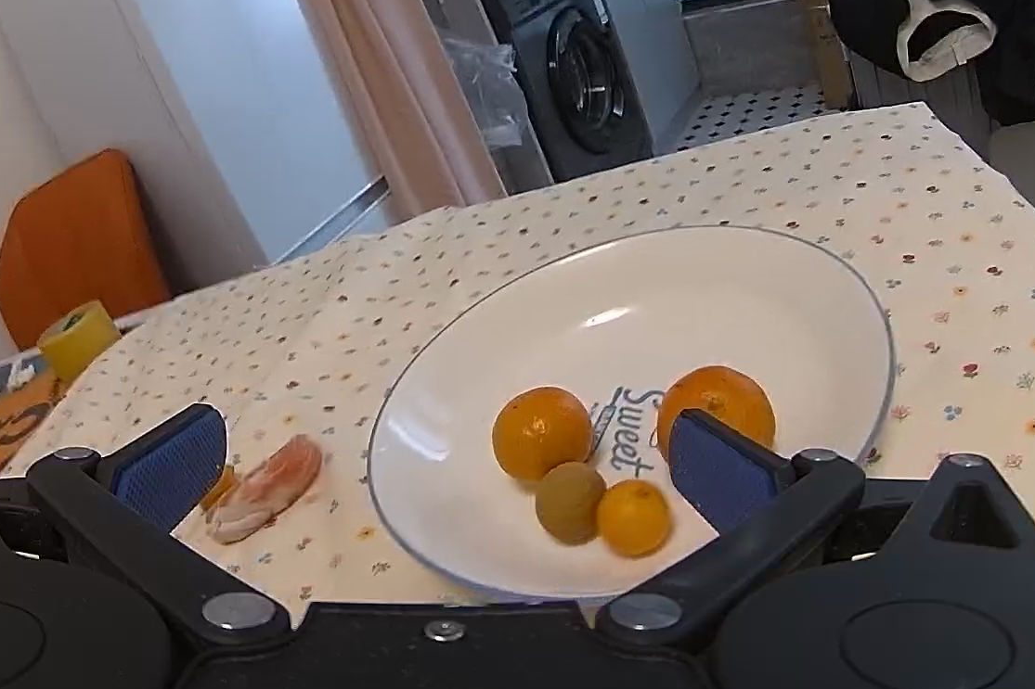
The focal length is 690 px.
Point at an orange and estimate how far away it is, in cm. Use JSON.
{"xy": [545, 430], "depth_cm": 25.1}
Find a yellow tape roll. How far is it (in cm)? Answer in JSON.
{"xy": [76, 338], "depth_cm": 58.3}
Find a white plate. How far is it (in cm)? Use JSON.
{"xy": [612, 322], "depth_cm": 32.3}
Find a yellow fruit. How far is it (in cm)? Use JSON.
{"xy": [571, 490], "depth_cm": 22.7}
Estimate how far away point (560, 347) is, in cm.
32.4
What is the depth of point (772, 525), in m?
0.070
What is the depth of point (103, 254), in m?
1.150
